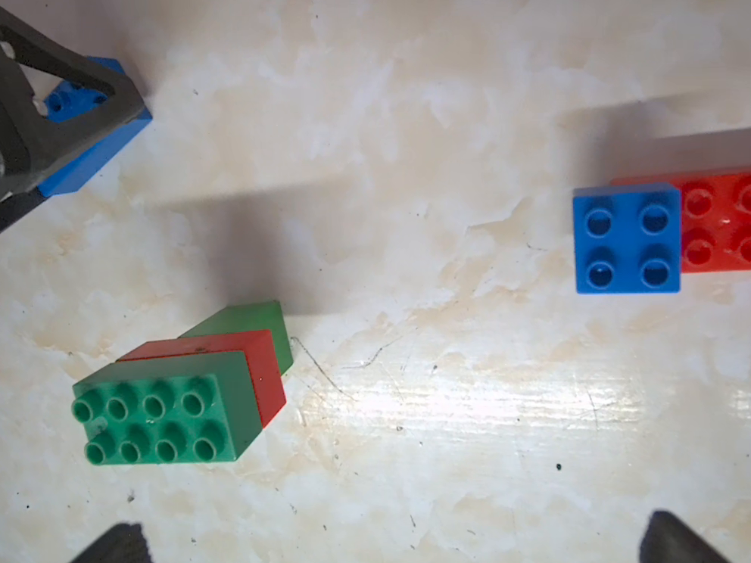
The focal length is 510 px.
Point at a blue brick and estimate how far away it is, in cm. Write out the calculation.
Location: (625, 221)
Edge pixels: (626, 186), (627, 293)
Span in pixels = √((627 − 626)² + (293 − 186)²) = 107 px
Physical span ≈ 3.3 cm
Depth = focal length × physical span / span in pixels = 510 × 3.3 / 107 = 15.7 cm
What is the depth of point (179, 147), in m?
0.247
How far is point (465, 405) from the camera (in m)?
0.239
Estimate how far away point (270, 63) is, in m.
0.226
